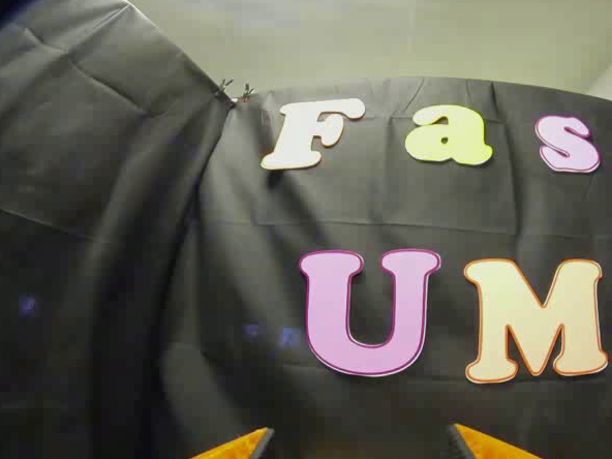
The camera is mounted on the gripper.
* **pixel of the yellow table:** No yellow table in view.
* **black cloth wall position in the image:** x=428, y=398
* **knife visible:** NO.
